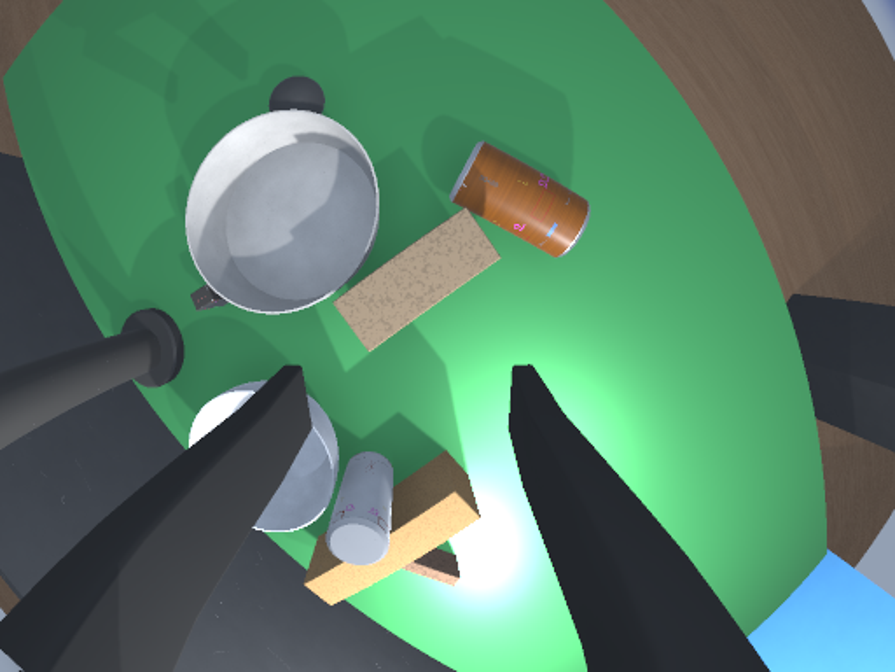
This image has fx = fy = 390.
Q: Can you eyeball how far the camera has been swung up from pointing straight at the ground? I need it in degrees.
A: approximately 10°
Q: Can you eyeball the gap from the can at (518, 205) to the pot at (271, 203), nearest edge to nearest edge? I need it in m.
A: approximately 0.06 meters
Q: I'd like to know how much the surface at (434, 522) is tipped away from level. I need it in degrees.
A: approximately 0°
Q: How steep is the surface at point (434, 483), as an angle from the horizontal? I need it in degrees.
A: approximately 90°
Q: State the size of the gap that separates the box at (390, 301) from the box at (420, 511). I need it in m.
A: approximately 0.15 meters
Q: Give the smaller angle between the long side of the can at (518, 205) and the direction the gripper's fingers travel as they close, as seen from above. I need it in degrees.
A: approximately 27°
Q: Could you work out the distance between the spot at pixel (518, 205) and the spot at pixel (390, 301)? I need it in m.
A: approximately 0.14 meters
